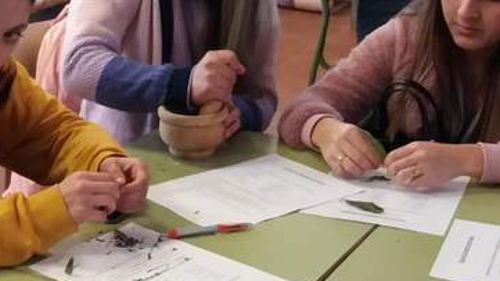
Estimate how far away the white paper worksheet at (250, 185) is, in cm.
193.5
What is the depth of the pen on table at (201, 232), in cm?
176.5
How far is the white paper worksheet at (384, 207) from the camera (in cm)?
188.0
